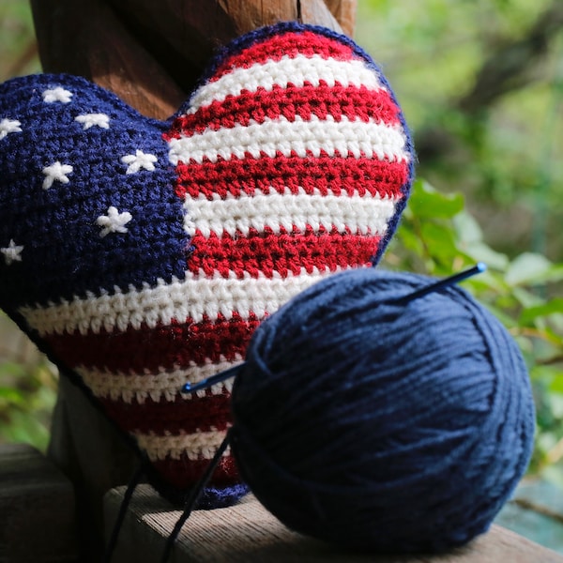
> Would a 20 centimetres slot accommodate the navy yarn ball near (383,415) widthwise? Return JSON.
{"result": true}
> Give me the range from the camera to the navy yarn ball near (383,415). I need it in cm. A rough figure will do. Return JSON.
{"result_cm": 43}
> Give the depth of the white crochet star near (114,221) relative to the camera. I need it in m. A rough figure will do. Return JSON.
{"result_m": 0.53}
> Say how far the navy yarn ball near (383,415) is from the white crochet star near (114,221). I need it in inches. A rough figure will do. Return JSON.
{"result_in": 7}
